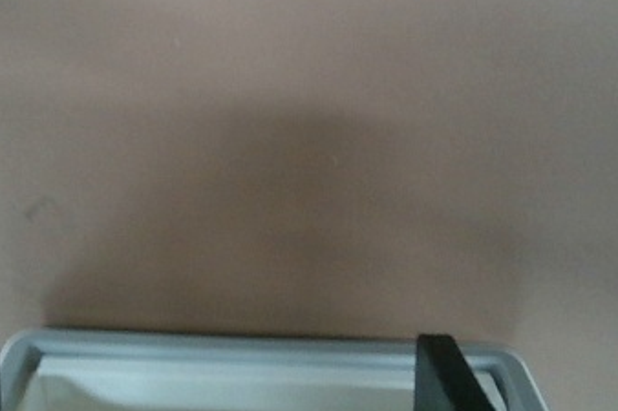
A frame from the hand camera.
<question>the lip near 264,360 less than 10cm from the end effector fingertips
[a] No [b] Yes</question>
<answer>[a] No</answer>
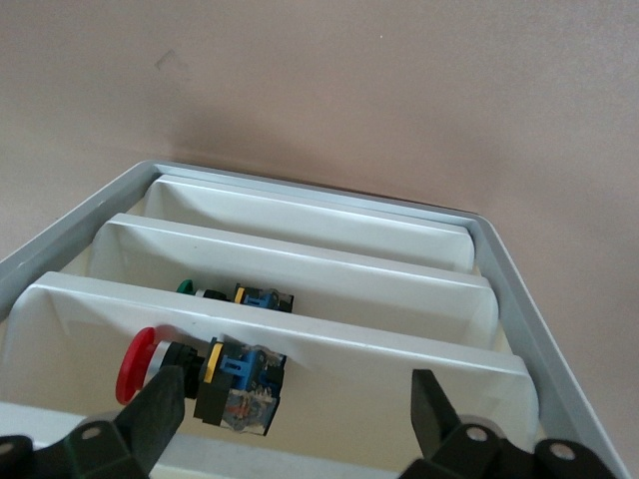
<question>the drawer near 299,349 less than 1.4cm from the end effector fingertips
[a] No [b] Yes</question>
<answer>[a] No</answer>
